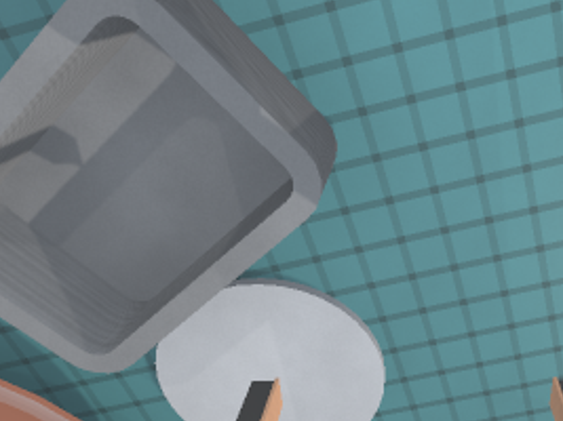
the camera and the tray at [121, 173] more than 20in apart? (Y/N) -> N
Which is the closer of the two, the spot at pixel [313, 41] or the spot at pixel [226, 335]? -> spot at pixel [313, 41]
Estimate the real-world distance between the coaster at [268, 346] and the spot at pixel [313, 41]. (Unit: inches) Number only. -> 4.4
